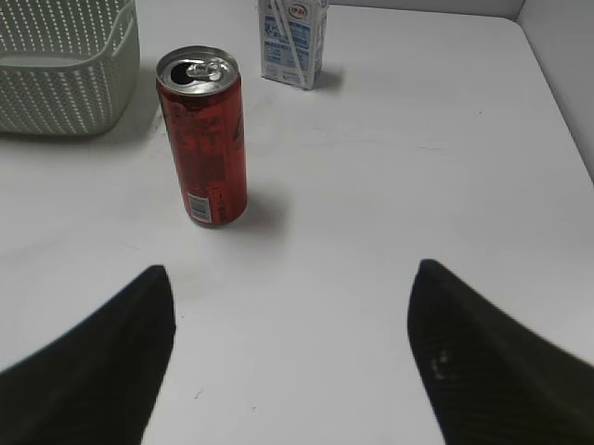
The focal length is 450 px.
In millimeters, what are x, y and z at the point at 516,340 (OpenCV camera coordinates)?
(39, 24, 82)

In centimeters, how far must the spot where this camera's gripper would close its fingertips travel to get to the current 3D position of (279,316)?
22.3

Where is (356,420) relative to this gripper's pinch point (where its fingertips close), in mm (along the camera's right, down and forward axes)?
(38, 113, 174)

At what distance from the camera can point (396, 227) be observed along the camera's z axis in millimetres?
393

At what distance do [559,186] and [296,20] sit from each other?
11.72 inches

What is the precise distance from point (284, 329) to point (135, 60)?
0.32m

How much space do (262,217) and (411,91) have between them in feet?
0.79

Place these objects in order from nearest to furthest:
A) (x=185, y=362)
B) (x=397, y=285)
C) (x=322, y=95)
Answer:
(x=185, y=362)
(x=397, y=285)
(x=322, y=95)

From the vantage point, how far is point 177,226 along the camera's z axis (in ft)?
1.26

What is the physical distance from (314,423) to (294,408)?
15 millimetres

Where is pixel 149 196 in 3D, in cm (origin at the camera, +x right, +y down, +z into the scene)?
(-13.2, -0.8, 40.4)

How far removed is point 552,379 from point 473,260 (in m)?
0.32

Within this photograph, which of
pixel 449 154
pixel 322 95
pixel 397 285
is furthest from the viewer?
pixel 322 95

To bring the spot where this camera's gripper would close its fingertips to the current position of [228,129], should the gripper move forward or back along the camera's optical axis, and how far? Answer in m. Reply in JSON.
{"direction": "forward", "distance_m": 0.190}

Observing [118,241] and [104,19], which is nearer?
[118,241]

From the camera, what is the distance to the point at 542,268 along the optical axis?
37.4 cm

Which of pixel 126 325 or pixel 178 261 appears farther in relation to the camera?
pixel 178 261

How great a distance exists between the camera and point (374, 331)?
0.33 m

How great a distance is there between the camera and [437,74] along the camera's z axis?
0.53 metres

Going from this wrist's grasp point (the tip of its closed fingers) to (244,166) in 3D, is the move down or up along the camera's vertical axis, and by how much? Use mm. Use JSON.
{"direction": "up", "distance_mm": 57}

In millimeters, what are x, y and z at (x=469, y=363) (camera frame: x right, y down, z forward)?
(33, 31, 89)

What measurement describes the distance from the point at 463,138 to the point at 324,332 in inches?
10.20

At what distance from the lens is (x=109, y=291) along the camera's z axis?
344 millimetres

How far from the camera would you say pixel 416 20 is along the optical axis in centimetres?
60.6

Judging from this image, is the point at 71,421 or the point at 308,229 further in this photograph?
the point at 308,229

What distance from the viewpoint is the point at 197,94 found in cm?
28.0

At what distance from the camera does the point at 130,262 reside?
0.36m
